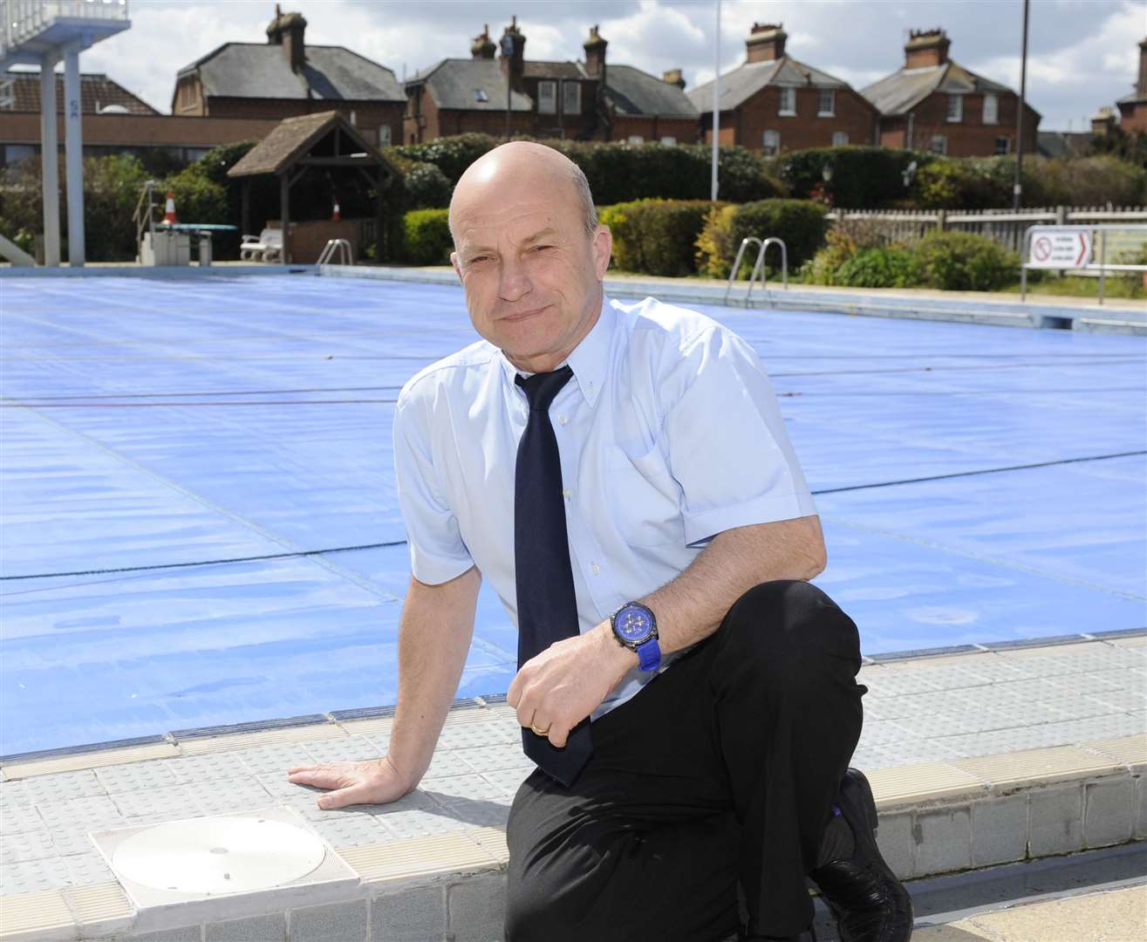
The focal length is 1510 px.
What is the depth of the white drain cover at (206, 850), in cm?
267.8
